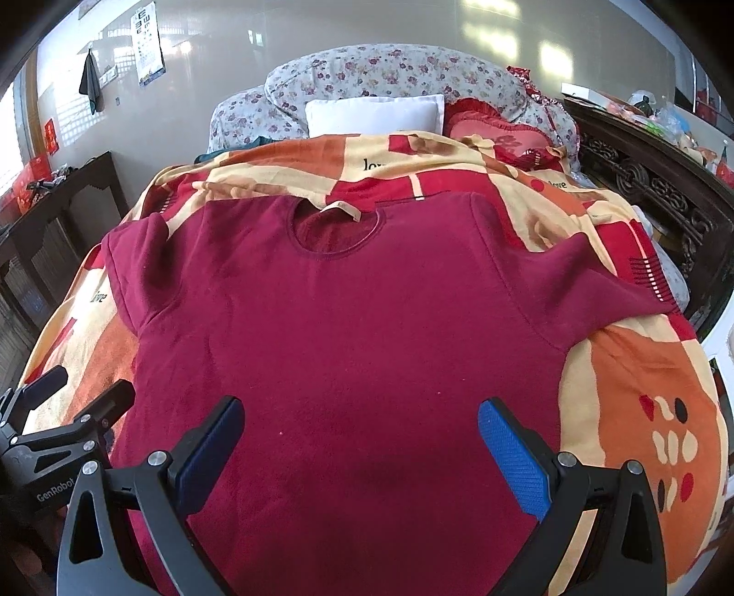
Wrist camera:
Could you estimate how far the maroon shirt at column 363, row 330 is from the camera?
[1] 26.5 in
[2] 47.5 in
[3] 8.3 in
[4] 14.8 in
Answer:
3
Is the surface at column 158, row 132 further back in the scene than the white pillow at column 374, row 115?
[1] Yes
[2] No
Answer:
1
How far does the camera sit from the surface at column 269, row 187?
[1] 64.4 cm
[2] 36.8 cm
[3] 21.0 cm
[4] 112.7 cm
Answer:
2
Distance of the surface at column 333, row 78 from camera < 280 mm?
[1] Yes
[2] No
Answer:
2
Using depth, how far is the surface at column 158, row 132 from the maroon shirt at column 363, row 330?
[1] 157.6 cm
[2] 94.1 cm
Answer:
1
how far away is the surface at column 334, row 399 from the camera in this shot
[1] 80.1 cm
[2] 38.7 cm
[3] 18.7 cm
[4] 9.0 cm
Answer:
3
